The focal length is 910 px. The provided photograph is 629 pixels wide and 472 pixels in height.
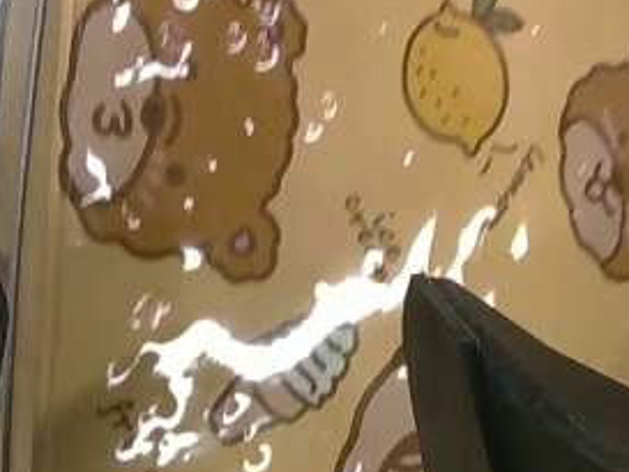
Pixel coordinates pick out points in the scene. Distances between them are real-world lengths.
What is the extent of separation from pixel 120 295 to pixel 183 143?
33 mm

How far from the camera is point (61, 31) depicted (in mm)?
167

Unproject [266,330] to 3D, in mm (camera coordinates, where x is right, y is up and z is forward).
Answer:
(-10, -20, 192)

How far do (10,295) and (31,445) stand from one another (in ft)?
0.10

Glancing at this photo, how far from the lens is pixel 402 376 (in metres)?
0.21

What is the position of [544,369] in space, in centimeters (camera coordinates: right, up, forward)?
(2.5, -1.5, 10.3)

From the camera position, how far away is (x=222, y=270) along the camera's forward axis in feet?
0.61

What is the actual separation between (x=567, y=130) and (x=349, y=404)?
0.09m

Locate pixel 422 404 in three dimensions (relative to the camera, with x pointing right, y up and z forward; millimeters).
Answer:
(16, -26, 143)

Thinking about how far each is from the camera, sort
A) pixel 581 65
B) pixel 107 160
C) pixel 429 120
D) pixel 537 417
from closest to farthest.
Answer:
1. pixel 537 417
2. pixel 107 160
3. pixel 429 120
4. pixel 581 65

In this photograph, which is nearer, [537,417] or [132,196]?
[537,417]

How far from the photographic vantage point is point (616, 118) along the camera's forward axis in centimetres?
23.6

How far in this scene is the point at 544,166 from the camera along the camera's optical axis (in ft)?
0.74

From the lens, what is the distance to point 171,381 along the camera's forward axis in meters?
0.18

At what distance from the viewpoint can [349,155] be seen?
0.20 metres

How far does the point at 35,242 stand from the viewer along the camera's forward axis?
0.551 ft

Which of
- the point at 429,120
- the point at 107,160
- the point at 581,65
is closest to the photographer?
the point at 107,160

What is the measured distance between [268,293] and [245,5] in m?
0.06

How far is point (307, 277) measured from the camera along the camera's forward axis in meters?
0.20

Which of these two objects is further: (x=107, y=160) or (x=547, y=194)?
(x=547, y=194)

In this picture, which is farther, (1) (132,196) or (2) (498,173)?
(2) (498,173)

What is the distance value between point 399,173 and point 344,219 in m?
0.02
